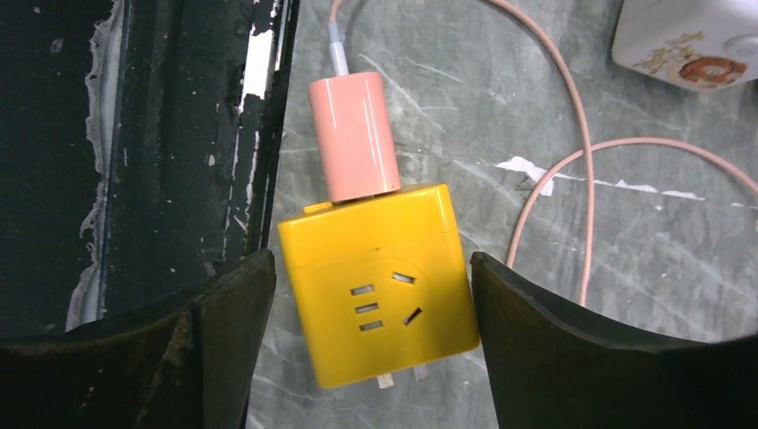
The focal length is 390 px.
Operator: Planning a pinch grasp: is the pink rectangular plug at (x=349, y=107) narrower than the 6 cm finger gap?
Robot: Yes.
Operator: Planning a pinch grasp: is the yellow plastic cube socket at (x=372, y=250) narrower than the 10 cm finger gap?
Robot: Yes.
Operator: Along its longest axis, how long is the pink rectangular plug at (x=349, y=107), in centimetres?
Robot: Roughly 4.1 cm.
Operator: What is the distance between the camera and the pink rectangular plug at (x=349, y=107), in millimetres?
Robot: Roughly 132 mm.
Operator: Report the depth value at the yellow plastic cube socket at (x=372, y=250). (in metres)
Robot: Roughly 0.128 m.
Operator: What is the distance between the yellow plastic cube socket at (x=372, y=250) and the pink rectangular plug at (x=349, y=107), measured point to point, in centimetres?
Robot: Roughly 4.9 cm.
